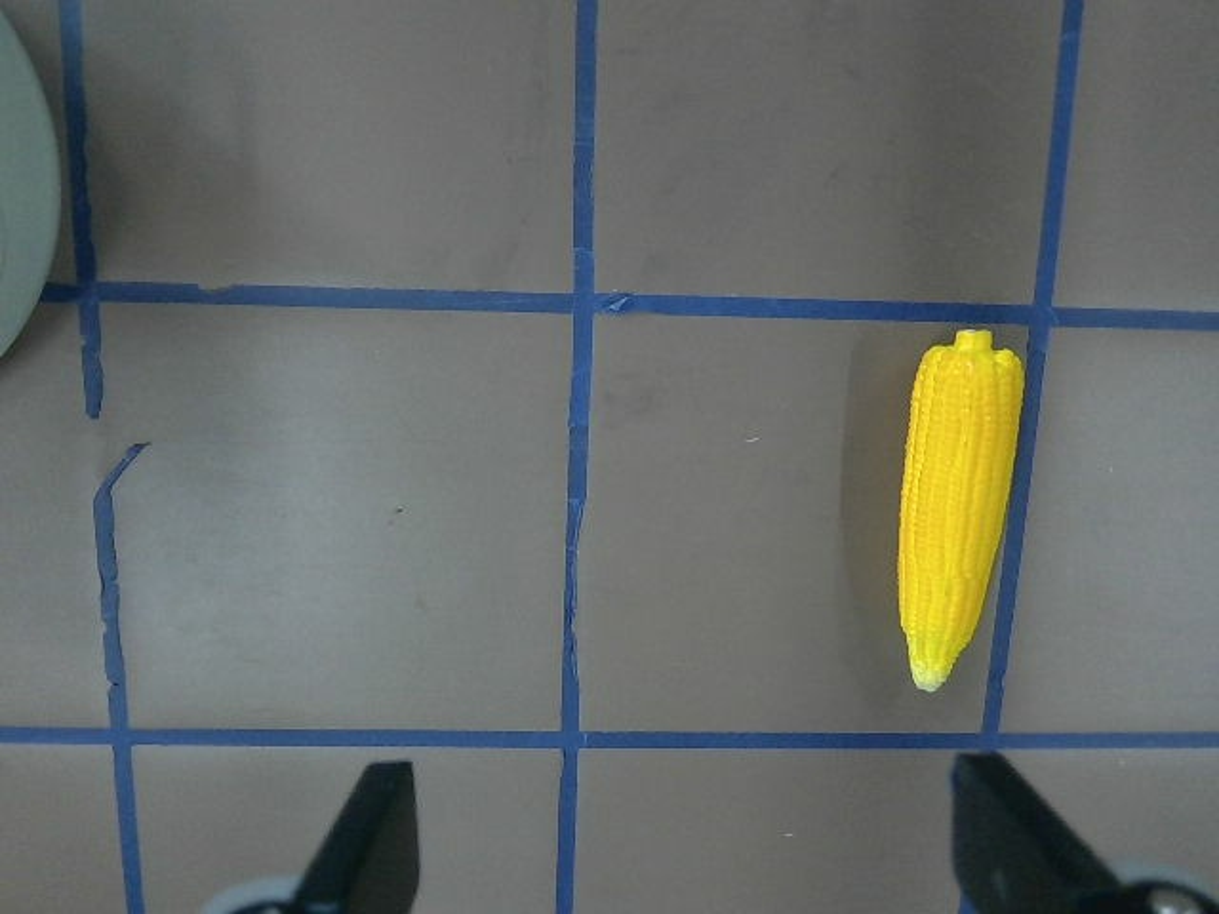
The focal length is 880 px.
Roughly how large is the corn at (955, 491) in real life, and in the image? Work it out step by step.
Real span ~ 18.8 cm
Endpoints: (934, 689), (974, 329)
Span in pixels = sqrt((974 - 934)**2 + (689 - 329)**2) = 362 px
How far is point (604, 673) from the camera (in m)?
0.49
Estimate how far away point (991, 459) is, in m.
0.42
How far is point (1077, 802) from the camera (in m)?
0.52
